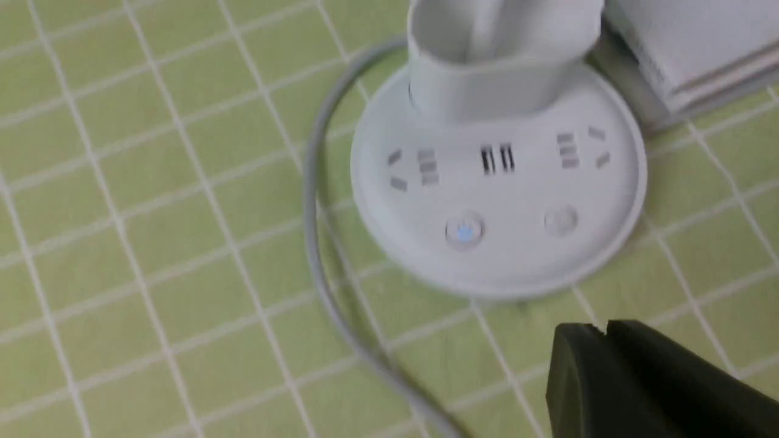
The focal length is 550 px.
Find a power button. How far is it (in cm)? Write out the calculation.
Pixel: (466, 224)
Edges: (445, 230), (483, 230)
Size in the image = 483 − 445 = 38 px
Actual size ≈ 1.6 cm
Depth = focal length × actual size ÷ size in the image = 550 × 1.6 ÷ 38 = 23.2 cm
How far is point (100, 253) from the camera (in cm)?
27.4
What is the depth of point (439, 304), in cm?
26.5
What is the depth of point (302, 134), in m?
0.285
